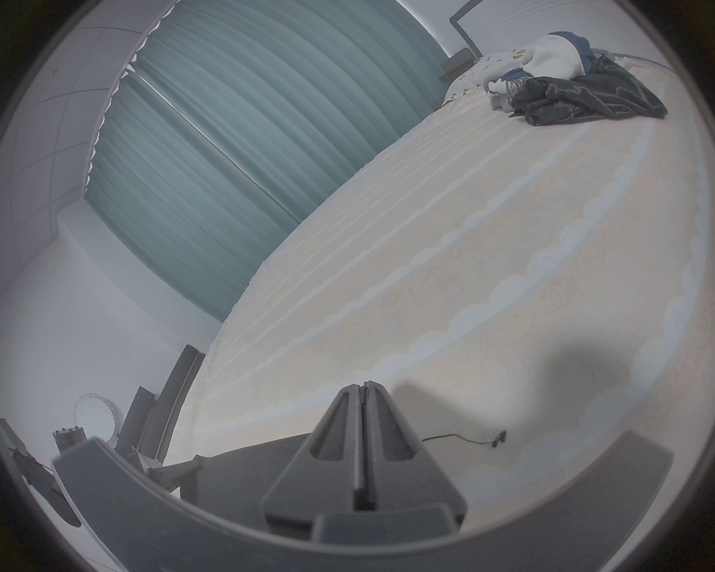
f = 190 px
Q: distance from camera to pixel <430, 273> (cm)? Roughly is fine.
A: 14cm.
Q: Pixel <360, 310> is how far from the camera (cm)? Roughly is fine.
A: 18cm.
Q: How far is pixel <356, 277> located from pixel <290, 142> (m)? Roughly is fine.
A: 1.42m.
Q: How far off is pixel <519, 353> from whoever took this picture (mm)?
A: 71mm.
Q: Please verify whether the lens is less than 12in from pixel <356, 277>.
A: Yes.
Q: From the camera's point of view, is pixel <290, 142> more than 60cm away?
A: Yes.
